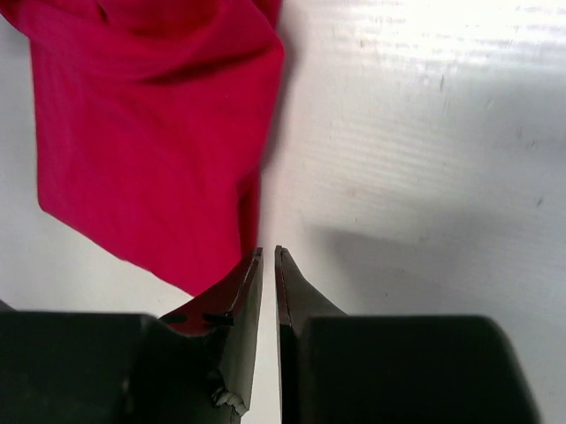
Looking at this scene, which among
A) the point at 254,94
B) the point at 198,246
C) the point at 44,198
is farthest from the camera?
the point at 44,198

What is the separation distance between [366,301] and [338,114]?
101 mm

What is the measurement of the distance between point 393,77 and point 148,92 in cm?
13.6

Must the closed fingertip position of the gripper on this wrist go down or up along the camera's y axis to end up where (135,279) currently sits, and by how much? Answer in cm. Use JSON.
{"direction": "down", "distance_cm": 3.8}

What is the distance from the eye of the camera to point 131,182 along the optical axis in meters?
0.237

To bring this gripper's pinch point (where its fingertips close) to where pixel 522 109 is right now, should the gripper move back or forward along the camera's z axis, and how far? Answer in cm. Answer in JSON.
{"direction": "back", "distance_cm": 2.2}

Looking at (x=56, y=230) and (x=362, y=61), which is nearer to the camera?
(x=362, y=61)

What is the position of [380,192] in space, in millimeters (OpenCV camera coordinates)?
(47, -12, 166)

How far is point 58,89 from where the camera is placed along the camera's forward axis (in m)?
0.244

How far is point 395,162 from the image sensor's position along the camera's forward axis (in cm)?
15.8

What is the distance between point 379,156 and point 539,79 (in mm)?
64

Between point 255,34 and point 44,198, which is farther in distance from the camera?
point 44,198

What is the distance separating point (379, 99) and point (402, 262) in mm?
79

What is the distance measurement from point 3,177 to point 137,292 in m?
0.220

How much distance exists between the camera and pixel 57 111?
25.1cm

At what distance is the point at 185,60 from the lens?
169mm

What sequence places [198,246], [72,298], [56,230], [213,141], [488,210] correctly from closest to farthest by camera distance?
[488,210]
[213,141]
[198,246]
[56,230]
[72,298]

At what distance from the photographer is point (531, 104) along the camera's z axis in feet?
0.414

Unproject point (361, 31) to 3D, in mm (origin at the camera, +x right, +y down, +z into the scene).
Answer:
(33, -80, 147)

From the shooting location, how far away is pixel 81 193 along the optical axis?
26.8 cm

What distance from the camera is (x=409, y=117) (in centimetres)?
14.9

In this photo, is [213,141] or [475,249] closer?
[475,249]

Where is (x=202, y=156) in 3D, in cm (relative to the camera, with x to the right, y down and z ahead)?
(-4.6, -3.4, 19.6)

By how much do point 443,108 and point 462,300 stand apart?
8.9 centimetres

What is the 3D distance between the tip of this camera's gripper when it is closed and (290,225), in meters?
0.053

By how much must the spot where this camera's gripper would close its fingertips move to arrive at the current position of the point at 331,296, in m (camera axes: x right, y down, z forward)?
(0.034, 0.029, 0.052)

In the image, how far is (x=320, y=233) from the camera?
191 millimetres
